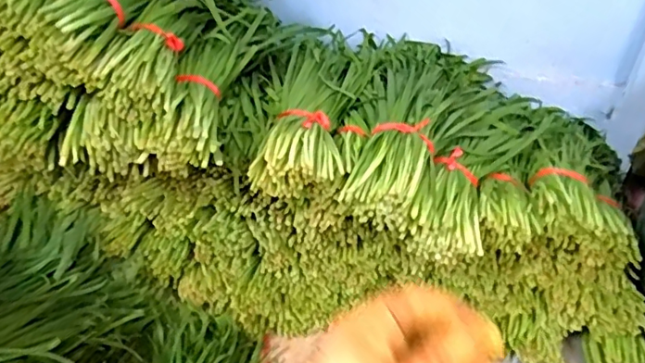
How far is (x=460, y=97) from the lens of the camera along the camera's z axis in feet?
2.88

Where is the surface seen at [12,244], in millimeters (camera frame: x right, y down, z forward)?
(-467, 94, 815)

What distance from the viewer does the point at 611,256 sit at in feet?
2.62

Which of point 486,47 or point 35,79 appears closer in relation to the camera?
point 35,79

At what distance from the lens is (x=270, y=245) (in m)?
0.85

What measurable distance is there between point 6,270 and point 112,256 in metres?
0.15

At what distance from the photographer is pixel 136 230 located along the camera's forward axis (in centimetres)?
85.4

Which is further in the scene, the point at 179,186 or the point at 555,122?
the point at 555,122

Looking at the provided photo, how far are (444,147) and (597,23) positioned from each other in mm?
422

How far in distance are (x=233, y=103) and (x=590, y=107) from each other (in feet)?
2.23

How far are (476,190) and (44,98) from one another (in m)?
0.59

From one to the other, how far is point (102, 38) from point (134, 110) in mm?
94

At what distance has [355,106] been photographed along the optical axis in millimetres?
839

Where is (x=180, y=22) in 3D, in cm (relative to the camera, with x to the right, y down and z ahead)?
(-20.2, -22.6, 77.0)

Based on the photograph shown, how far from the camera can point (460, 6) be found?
1.00 metres

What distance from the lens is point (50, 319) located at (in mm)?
751

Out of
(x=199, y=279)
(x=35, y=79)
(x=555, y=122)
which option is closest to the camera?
(x=35, y=79)

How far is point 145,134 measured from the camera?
0.69 metres

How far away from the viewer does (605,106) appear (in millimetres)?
1014

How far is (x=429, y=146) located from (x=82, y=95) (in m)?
0.46

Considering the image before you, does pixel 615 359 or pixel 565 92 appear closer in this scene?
pixel 615 359

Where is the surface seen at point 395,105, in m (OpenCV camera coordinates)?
(0.103, -0.109, 0.768)

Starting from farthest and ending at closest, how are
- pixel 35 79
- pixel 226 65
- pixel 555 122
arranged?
pixel 555 122, pixel 226 65, pixel 35 79
